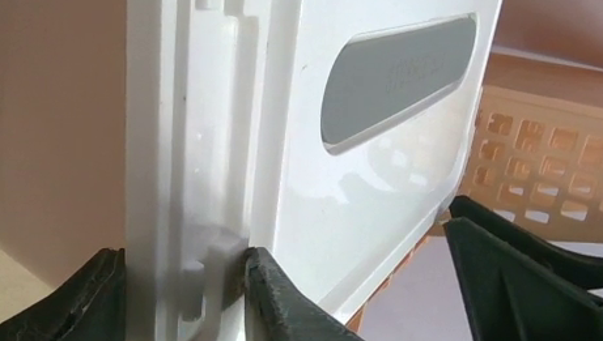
From the lens, the spot at pixel (172, 226) is about 11.9 cm away.
Subtracting the depth of the spot at pixel (204, 21) from that of the spot at pixel (45, 124) gives 7.0 cm.
The estimated distance from the spot at pixel (551, 314) to the spot at pixel (172, 226) is 26.6 cm.
Comparing how far the spot at pixel (242, 160) and the spot at pixel (472, 68) are from the camera, the farther is the spot at pixel (472, 68).
From the camera's viewpoint, the closer of the spot at pixel (551, 314) and the spot at pixel (427, 58) is the spot at pixel (427, 58).
A string stretched from the spot at pixel (427, 58) to the spot at pixel (204, 21) would measure 18.0 cm.
The spot at pixel (472, 68) lies at a distance from the spot at pixel (242, 160) of about 24.4 cm.
